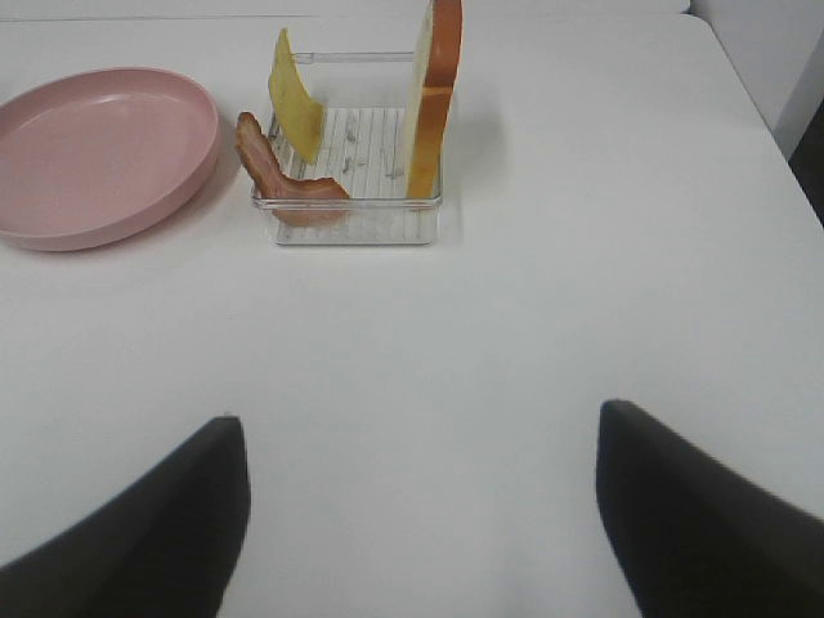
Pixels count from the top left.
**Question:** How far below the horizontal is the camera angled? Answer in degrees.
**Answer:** 53 deg

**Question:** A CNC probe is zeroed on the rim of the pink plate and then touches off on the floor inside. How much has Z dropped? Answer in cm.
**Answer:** 2.3 centimeters

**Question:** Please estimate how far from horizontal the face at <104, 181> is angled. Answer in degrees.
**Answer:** 1 deg

